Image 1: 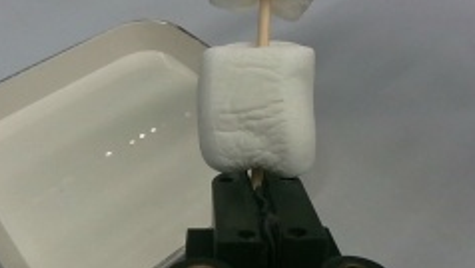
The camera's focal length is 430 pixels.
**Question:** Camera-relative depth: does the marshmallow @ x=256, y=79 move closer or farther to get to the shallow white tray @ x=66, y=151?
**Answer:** Farther.

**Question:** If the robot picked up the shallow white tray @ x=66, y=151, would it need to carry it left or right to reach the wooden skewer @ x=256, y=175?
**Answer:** Right.

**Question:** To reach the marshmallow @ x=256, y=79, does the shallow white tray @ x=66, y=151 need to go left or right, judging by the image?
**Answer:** Right.

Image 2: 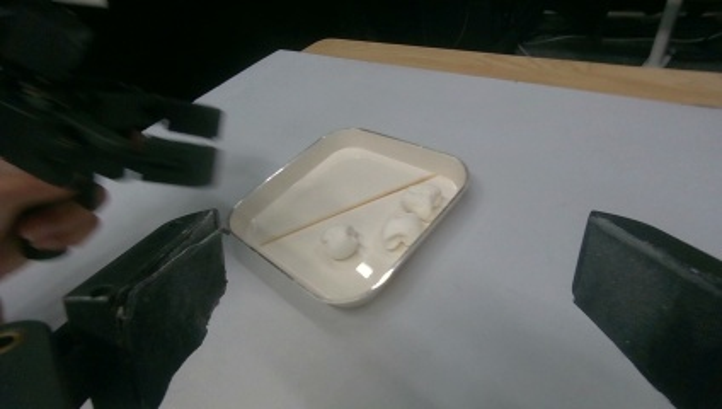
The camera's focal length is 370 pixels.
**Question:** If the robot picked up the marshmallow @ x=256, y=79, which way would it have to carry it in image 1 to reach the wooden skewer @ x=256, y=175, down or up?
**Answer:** Down.

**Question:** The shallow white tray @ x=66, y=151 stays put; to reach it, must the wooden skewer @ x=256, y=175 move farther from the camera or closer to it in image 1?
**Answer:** Farther.

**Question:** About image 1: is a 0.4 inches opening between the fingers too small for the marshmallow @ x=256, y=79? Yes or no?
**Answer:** Yes.

